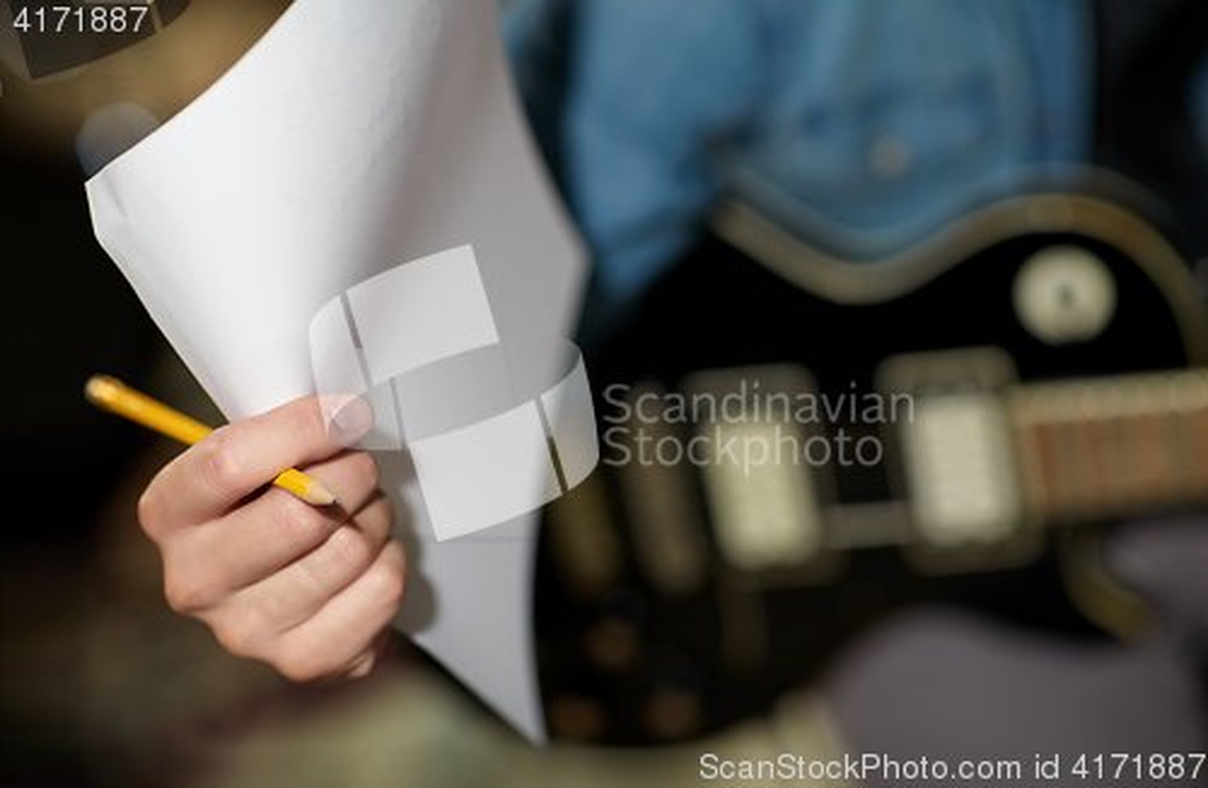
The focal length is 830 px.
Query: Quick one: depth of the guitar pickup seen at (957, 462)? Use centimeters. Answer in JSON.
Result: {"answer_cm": 33.2}
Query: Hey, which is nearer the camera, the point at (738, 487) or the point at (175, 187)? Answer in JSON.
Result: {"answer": "point at (175, 187)"}
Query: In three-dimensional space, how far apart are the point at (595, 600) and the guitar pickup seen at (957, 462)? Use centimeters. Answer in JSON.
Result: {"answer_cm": 15.8}
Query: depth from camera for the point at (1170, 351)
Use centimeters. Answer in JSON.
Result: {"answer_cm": 33.3}
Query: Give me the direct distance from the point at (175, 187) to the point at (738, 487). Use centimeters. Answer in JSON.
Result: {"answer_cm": 25.3}
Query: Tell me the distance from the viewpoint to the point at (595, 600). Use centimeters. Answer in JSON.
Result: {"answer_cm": 34.5}
